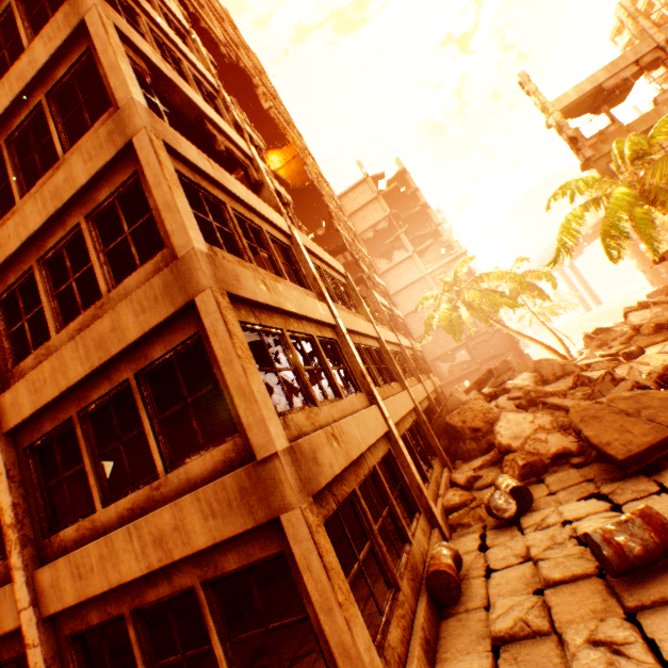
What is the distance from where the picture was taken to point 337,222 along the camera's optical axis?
78.7 feet

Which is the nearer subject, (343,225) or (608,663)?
(608,663)

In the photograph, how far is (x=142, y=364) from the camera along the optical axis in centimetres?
513

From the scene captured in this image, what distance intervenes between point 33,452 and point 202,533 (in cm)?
398

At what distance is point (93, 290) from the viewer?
340 inches

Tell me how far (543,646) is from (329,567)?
2.87m

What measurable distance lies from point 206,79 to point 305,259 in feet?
22.6

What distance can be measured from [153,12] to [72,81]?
4784 millimetres

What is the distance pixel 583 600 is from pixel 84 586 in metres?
6.92

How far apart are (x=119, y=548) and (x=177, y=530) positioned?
1.11 m

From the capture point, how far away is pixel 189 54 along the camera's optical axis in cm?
1021

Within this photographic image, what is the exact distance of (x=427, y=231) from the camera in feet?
151

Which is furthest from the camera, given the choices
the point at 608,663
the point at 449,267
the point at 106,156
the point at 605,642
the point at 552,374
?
the point at 449,267

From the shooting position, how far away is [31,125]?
683 centimetres

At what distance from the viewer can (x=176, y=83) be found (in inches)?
306

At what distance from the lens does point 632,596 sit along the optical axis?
4162 millimetres

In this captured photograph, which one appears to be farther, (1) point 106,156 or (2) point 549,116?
(2) point 549,116

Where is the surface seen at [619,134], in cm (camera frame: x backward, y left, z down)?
(-1616, -1356, -946)

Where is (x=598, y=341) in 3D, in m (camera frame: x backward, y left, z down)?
(-24.32, -18.82, 0.53)

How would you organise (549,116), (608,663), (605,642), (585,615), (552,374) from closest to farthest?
(608,663)
(605,642)
(585,615)
(552,374)
(549,116)

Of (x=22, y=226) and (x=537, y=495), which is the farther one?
(x=537, y=495)

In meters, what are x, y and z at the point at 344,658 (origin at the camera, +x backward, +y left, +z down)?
(-3.60, -0.11, 3.42)

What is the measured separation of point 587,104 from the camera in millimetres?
18197
